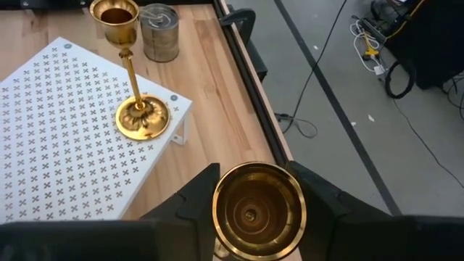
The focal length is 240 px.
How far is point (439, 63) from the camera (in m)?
1.830
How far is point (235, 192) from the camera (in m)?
0.087
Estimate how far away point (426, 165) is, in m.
1.618
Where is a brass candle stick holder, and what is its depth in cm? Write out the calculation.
Position in the image: (257, 210)
Endpoints: (213, 212), (306, 212)
Apparent size = 306 - 213 = 93 px
Real size ≈ 3.2 cm
Depth = focal length × real size / apparent size = 240 × 3.2 / 93 = 8.3 cm
